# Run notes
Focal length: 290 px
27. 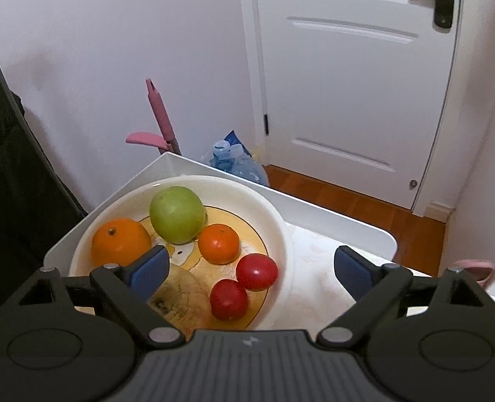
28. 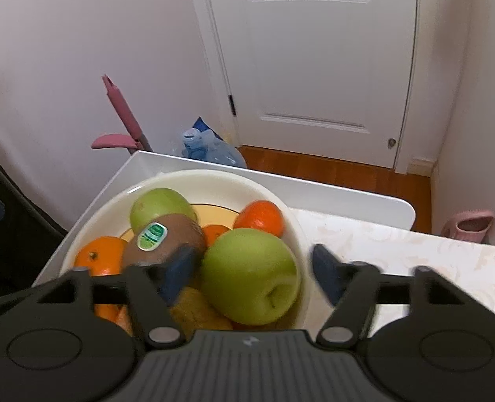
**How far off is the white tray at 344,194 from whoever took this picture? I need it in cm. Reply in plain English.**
It's roughly 22.1 centimeters from the lens.

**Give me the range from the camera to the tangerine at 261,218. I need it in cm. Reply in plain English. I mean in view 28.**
Roughly 19.8 centimeters from the viewpoint.

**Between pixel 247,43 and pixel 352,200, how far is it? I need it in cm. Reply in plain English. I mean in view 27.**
Best guess: 85.0 centimeters.

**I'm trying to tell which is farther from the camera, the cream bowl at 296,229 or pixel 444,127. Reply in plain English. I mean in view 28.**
Pixel 444,127 lies farther out.

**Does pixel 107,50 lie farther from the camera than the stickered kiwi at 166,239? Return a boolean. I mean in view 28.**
True

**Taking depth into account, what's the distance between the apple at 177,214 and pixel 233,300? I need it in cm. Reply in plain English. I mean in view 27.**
roughly 9.2 centimeters

